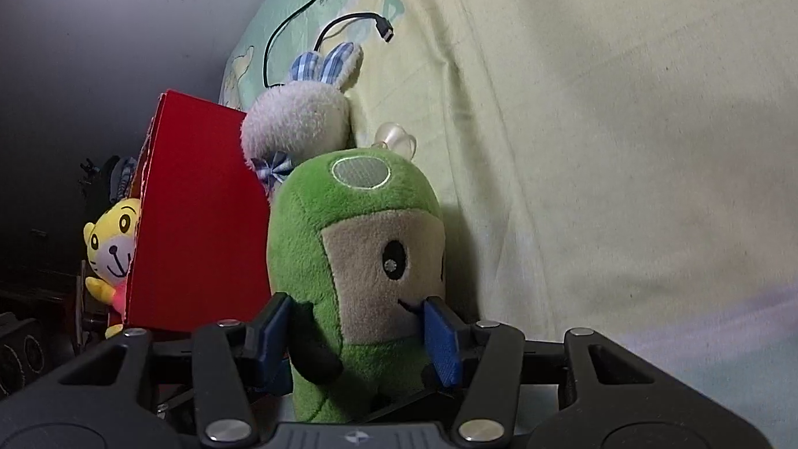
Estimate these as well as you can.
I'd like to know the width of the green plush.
roughly 2.0 inches
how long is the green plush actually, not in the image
roughly 3.4 inches
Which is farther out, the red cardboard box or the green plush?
the red cardboard box
